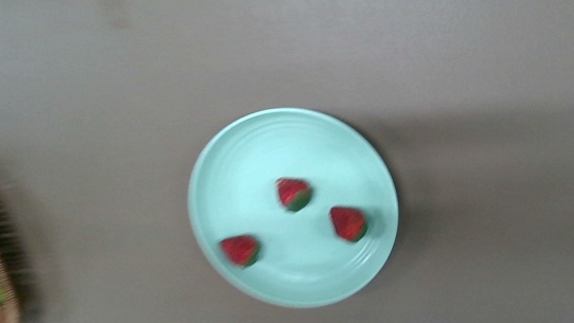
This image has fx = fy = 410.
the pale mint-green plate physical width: 19.7 centimeters
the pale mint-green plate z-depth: 41.9 centimeters
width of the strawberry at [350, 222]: 3.1 centimeters
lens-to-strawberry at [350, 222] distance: 37.4 centimeters
